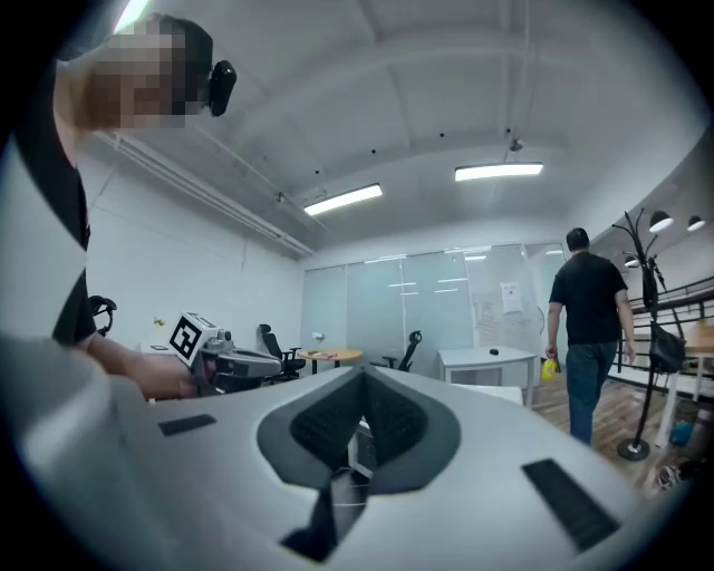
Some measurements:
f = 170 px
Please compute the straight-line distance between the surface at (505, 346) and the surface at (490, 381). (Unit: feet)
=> 2.0
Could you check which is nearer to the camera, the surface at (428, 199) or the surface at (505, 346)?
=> surface at (505, 346)
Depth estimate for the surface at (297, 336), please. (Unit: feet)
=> 11.3
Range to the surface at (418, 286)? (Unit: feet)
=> 9.2
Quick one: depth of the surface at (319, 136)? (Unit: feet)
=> 6.6
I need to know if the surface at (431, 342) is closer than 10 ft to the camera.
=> Yep
